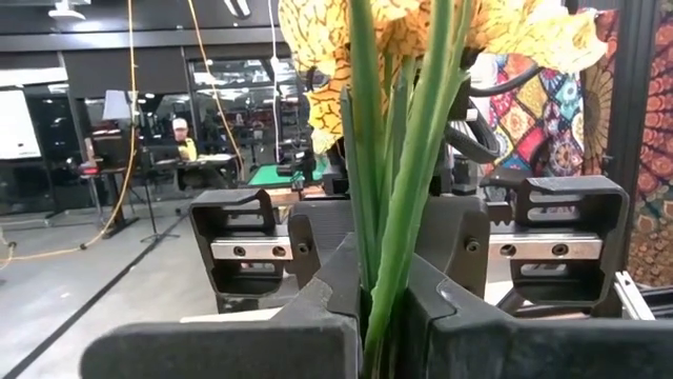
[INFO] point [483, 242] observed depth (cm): 13
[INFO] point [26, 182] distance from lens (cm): 401
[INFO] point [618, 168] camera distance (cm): 52
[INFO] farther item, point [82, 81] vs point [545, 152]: point [82, 81]
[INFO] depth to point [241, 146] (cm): 420
